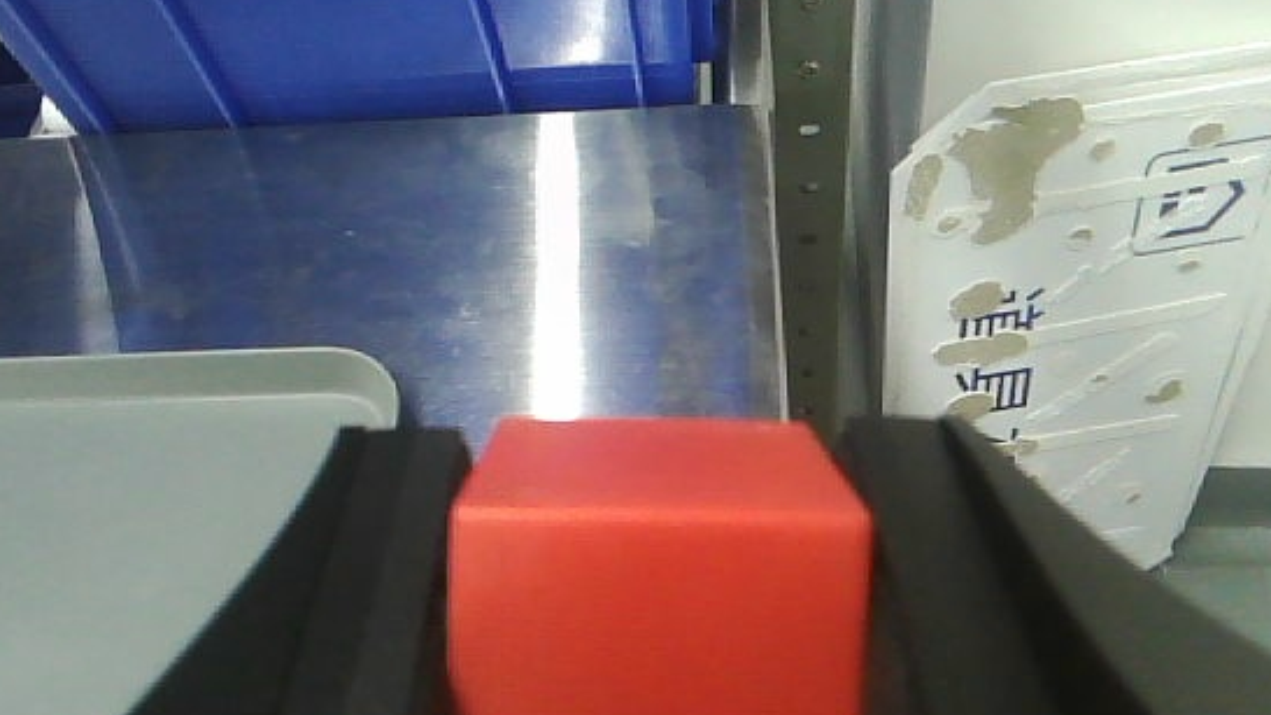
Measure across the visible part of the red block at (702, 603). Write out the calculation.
True span ≈ 3.3 cm
Opposite edges: (450, 603), (867, 603)
Span in the image = 867 - 450 = 417 px
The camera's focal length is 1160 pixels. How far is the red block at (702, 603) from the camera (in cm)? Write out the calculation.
Depth = focal length * true span / span in the image = 1160 * 3.3 / 417 = 9.2 cm
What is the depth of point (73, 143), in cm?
57.3
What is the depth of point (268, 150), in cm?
55.3
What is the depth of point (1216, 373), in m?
0.996
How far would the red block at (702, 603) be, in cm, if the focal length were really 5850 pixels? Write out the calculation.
Depth = focal length * true span / span in the image = 5850 * 3.3 / 417 = 46.3 cm
